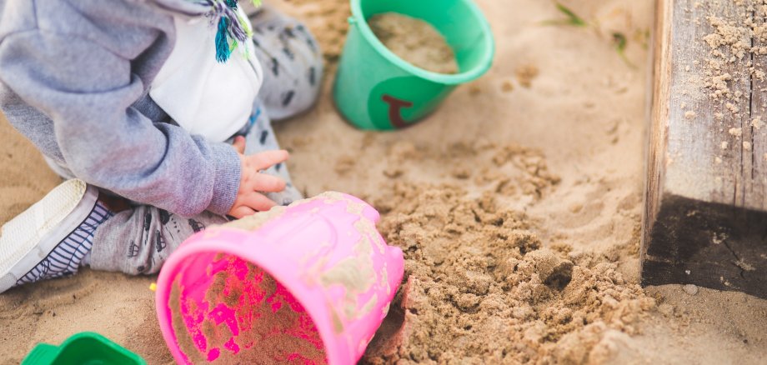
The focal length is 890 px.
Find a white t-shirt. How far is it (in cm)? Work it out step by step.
Location: (208, 82)
Edges: (191, 20), (223, 140)
Span in pixels = √((223 - 191)² + (140 - 20)²) = 124 px
Actual span ≈ 14.0 cm
Depth = focal length · actual span / span in pixels = 890 · 14.0 / 124 = 100.5 cm
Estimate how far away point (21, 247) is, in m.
0.999
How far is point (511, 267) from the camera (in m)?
1.001
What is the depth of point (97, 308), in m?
1.008
